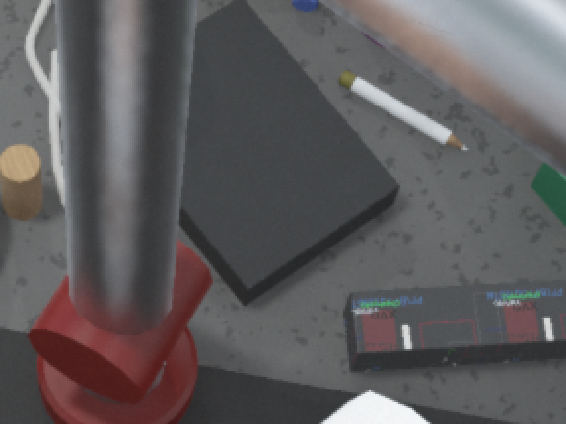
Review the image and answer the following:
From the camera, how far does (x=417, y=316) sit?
3.926ft

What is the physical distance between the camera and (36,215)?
1241 mm

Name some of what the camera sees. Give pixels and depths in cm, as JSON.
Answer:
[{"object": "box", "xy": [269, 158], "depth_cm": 123.9}, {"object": "pen", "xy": [399, 109], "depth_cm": 128.8}]

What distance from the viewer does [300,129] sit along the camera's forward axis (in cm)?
125.0

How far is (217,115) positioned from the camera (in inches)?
49.13

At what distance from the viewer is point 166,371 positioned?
1170 mm
